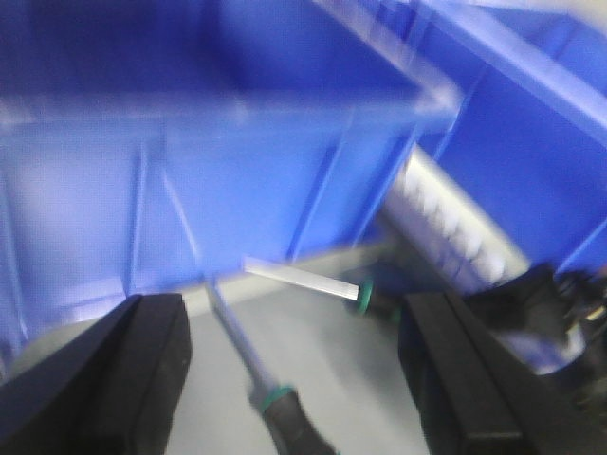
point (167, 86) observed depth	61.5 centimetres
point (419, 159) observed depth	60.5 centimetres
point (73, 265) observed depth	29.7 centimetres
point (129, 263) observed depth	32.0 centimetres
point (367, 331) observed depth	38.3 centimetres
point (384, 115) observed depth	32.7 centimetres
